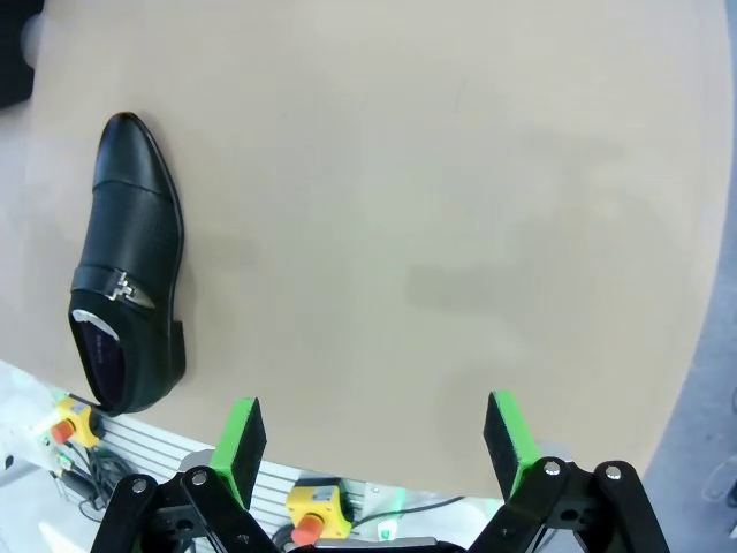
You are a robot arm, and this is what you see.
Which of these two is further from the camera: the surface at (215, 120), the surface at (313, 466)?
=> The surface at (313, 466).
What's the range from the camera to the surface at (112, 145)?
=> 31.0 cm.
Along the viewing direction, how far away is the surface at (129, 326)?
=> 30.6 cm.
